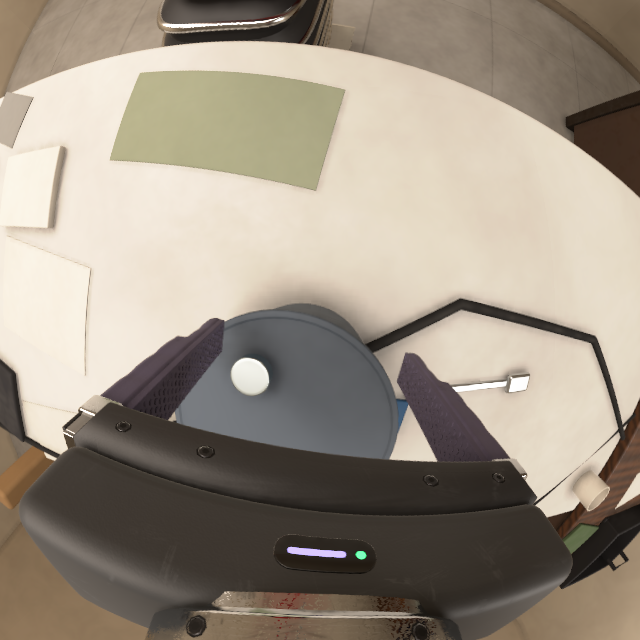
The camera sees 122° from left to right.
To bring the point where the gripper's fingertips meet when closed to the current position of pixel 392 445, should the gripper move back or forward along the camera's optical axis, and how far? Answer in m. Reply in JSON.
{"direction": "forward", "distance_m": 0.035}

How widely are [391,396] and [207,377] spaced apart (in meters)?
0.157

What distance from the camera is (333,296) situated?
40.8 cm

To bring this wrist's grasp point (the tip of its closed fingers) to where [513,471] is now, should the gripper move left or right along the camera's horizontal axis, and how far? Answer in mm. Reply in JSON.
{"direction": "right", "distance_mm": 66}

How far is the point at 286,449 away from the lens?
7.3cm

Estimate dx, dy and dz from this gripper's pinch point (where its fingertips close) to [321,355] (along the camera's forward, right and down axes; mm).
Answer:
(28, 6, 5)

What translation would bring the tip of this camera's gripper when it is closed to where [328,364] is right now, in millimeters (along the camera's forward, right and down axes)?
(29, 11, 13)

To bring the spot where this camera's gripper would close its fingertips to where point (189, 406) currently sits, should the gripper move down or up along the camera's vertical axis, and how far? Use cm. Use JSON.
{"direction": "down", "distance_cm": 5.7}

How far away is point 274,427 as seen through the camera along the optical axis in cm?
24.7

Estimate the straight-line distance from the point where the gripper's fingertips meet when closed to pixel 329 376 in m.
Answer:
0.040

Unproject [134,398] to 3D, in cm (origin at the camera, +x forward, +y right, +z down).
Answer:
(9.3, -6.8, 2.9)

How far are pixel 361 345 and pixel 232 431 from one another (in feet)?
0.455

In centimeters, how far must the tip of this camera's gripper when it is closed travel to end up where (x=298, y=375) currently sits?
4.0

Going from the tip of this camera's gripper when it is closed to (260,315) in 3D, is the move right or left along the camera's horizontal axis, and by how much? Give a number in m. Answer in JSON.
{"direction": "left", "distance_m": 0.042}

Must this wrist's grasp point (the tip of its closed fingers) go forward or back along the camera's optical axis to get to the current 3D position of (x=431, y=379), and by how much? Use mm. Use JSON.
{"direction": "back", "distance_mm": 43}

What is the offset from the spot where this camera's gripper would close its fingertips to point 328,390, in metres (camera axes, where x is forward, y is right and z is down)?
(0.032, 0.012, 0.035)

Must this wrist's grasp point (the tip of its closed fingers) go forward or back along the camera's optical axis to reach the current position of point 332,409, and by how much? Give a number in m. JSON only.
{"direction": "forward", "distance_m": 0.034}

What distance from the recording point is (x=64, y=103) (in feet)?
1.004

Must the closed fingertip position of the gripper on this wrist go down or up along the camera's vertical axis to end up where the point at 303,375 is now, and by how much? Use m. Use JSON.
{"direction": "down", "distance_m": 0.022}

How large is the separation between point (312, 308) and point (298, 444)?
0.494 feet
